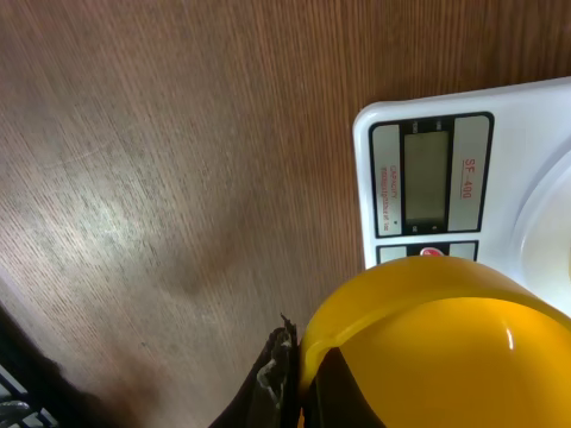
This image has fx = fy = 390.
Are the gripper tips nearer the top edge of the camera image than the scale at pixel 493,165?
no
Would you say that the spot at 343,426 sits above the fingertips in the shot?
no
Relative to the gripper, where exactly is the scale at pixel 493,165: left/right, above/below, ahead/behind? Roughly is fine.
right 9 centimeters, up 1 centimeter and forward 11 centimeters
